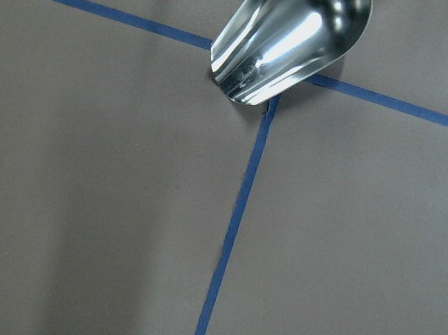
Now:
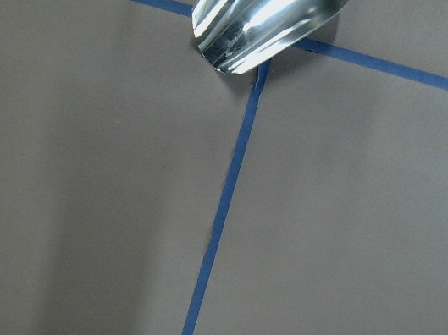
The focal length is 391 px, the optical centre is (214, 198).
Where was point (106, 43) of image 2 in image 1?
[128, 71]
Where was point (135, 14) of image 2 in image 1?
[156, 46]
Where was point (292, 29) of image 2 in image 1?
[302, 66]
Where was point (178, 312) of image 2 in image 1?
[187, 326]
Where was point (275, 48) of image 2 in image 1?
[287, 82]
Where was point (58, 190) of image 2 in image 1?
[77, 207]
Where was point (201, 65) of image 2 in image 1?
[216, 95]
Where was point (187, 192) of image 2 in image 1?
[199, 212]
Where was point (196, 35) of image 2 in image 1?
[214, 67]
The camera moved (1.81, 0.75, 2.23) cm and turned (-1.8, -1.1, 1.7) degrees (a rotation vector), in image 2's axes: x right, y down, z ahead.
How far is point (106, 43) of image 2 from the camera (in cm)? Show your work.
Same point in image 1: (128, 71)
Lens distortion: small
Corrected for the turn = (128, 71) rotated by (1.8, 1.1, -1.7) degrees = (131, 60)
Shift in x = 131 − 106 = 25 px
Pixels from centre = 131 − 214 = -83 px
Depth = (focal length × move right − pixels from centre × move ahead) / shift = (391 × 1.81 − (-83) × 2.23) / 25 = (707.71 − (-185.09)) / 25 = 892.8 / 25 = 35.7 cm
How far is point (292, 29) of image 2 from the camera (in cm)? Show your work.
Same point in image 1: (302, 66)
Lens distortion: small
Corrected for the turn = (302, 66) rotated by (1.8, 1.1, -1.7) degrees = (307, 49)
Shift in y = 49 − 29 = 20 px
Pixels from centre = 49 − 198 = -149 px
Depth = (focal length × move down − pixels from centre × move ahead) / shift = (391 × 0.75 − (-149) × 2.23) / 20 = (293.25 − (-332.27)) / 20 = 625.52 / 20 = 31.3 cm
